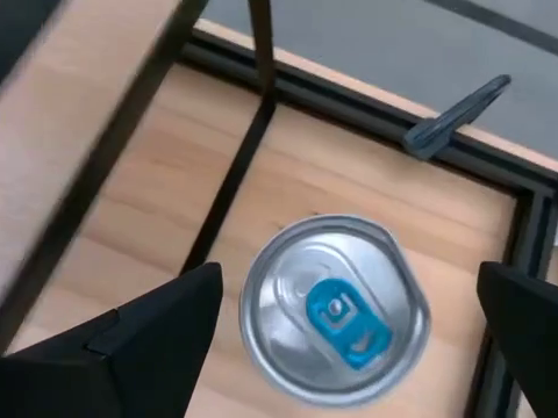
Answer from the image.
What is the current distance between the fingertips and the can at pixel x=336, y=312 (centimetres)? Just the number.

1.2

